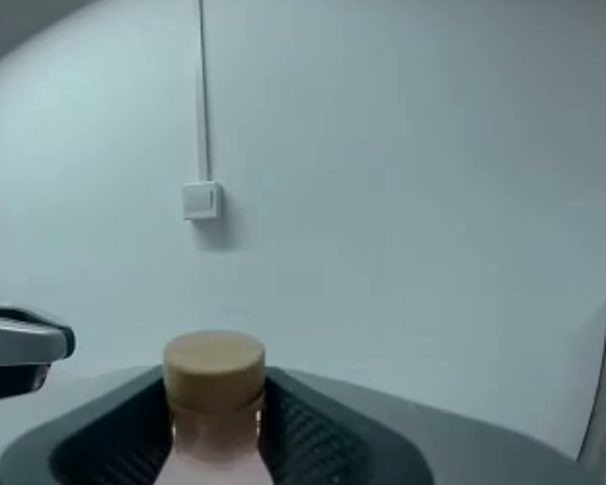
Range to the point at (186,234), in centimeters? 72.4
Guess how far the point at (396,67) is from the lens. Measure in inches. 27.4
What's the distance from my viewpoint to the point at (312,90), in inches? 27.9
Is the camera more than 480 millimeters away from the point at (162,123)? yes
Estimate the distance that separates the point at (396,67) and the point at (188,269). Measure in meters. 0.749
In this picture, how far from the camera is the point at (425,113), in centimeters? 69.3
